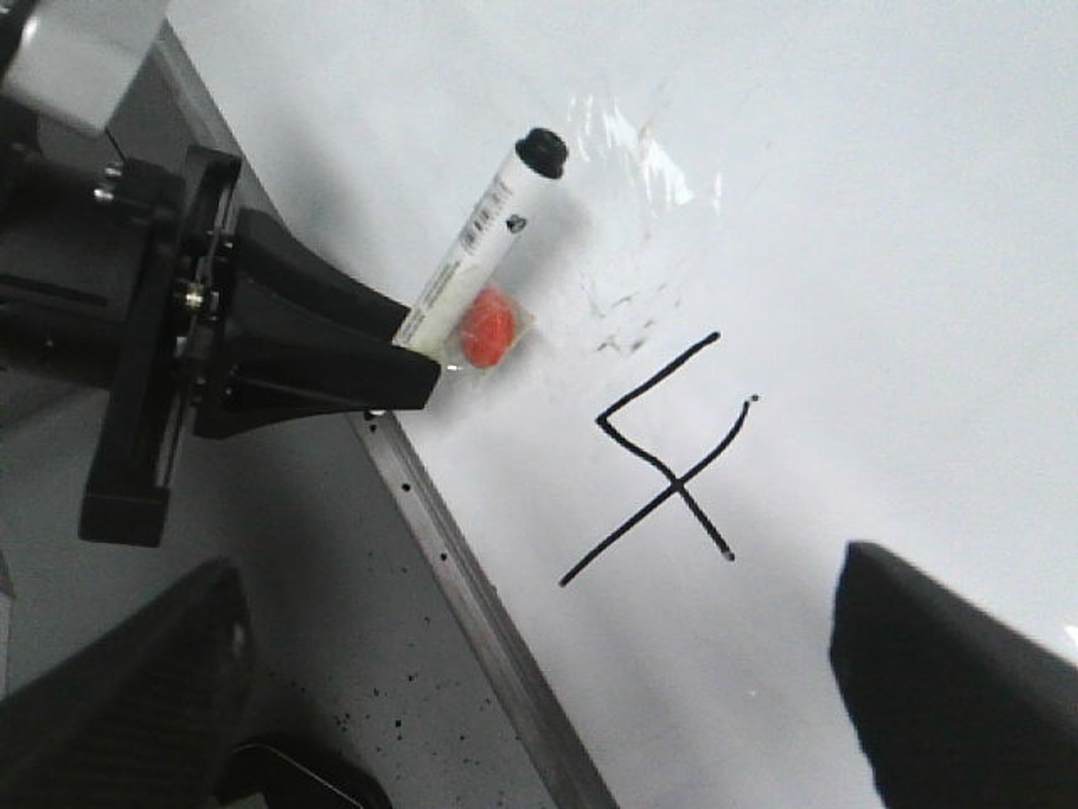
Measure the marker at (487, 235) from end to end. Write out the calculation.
Physical span ≈ 8.2 cm
Edge pixels: (413, 349), (555, 134)
Span in pixels = √((555 - 413)² + (349 - 134)²) = 258 px
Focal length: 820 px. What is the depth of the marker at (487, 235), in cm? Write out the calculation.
Depth = focal length × physical span / span in pixels = 820 × 8.2 / 258 = 26.1 cm
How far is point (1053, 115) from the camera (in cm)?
20.1
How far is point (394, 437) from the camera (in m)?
0.331
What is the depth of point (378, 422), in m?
0.335
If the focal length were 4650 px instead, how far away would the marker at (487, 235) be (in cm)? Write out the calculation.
Depth = focal length × physical span / span in pixels = 4650 × 8.2 / 258 = 147.8 cm
